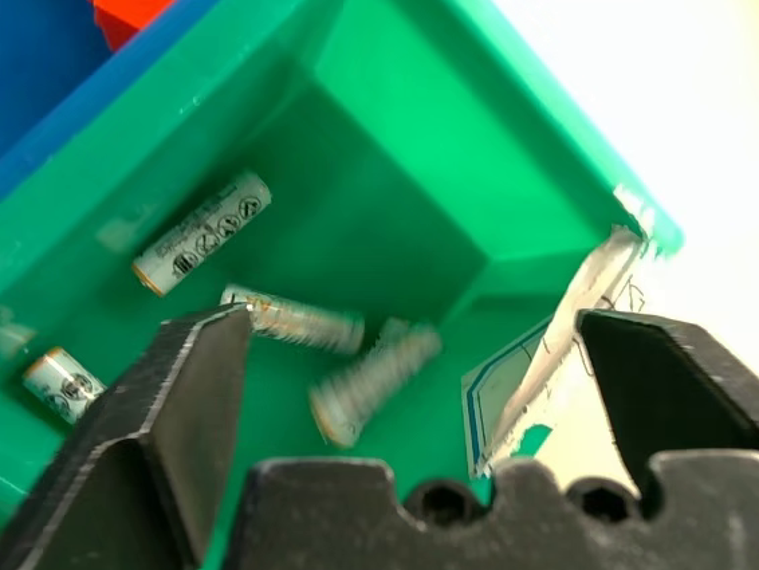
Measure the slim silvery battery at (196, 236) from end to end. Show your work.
Real span ≈ 5.6 cm
Edges: (143, 282), (261, 182)
Apparent span = √((261 - 143)² + (282 - 182)²) = 155 px
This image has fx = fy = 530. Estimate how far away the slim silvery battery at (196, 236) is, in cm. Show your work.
Distance from the camera = focal length · real span / apparent span = 530 · 5.6 / 155 = 19.1 cm
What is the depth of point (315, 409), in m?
0.21
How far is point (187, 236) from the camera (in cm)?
18.9
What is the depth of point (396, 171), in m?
0.22
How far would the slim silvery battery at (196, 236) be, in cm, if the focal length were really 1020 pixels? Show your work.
Distance from the camera = focal length · real span / apparent span = 1020 · 5.6 / 155 = 36.9 cm
